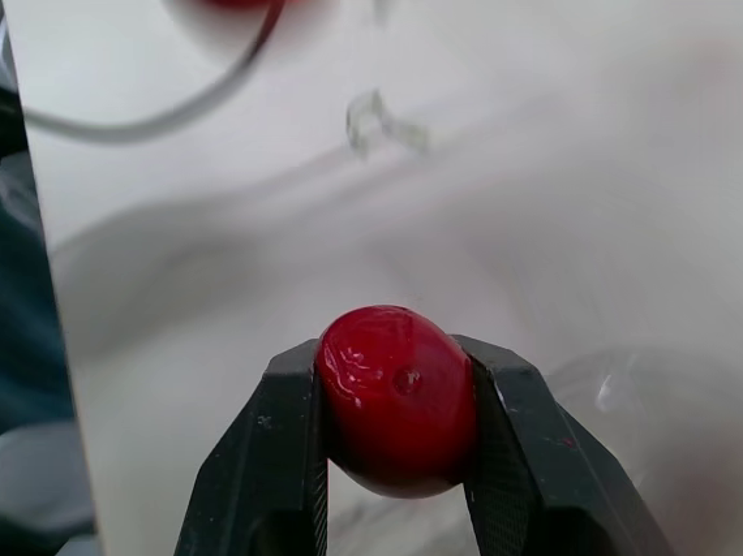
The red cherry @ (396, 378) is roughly 2.1 centimetres across.
